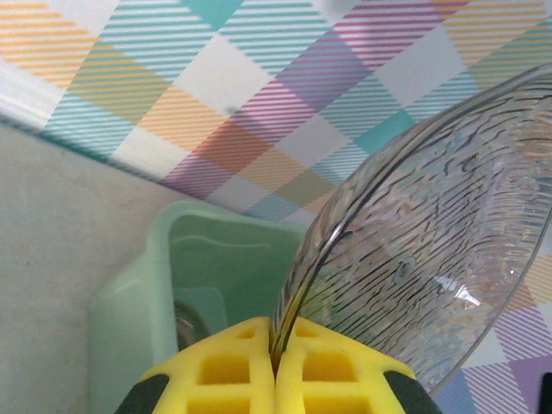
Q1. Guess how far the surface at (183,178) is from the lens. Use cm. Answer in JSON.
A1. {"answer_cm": 56.0}

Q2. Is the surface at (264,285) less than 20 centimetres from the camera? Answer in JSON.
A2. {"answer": false}

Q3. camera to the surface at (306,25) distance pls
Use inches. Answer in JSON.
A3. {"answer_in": 14.2}

